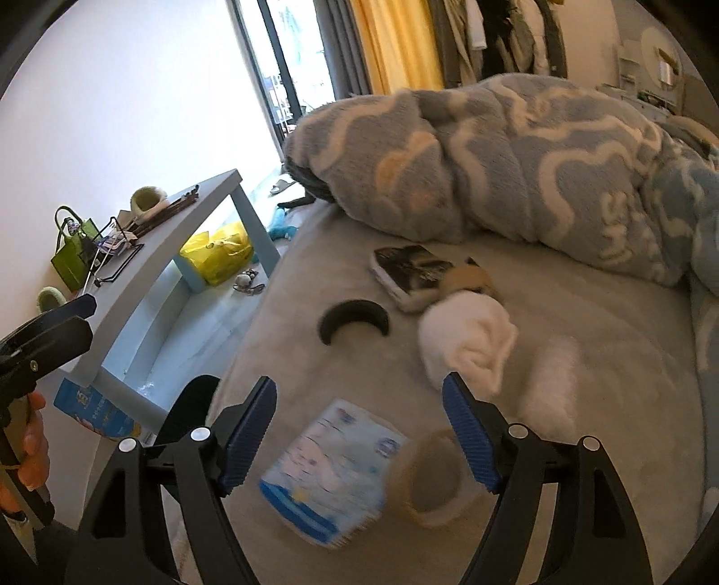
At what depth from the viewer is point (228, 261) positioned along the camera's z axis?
1100 mm

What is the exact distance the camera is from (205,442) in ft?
0.214

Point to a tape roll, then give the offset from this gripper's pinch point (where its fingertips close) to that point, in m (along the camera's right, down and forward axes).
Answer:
[432,482], offset (0.038, 0.058, -0.008)

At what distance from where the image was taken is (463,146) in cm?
21.4

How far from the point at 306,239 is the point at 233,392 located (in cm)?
20.4

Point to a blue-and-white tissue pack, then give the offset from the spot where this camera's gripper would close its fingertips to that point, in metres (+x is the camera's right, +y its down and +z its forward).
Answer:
(333,473), offset (-0.014, 0.048, -0.010)

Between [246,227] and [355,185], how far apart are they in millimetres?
736

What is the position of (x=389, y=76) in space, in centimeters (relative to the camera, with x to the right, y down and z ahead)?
(18.9, -139.4, 126.6)

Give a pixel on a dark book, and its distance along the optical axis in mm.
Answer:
[414,274], 210 mm

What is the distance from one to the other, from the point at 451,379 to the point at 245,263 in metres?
1.198

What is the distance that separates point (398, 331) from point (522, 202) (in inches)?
6.26

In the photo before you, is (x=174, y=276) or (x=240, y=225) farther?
(x=240, y=225)

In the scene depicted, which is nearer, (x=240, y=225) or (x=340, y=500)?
(x=340, y=500)

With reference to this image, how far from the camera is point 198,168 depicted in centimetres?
116.8

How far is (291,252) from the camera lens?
33.9 centimetres

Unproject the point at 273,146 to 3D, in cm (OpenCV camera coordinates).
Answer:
(-70.5, -130.5, 194.3)

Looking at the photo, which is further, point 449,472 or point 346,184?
point 346,184

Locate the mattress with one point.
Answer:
(607, 360)

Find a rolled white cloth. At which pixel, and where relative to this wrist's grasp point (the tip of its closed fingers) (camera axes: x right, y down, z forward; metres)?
[468, 347], offset (0.052, -0.015, -0.003)

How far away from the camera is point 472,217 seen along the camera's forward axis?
252 millimetres

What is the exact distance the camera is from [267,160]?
1.865m

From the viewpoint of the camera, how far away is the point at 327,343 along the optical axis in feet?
0.667
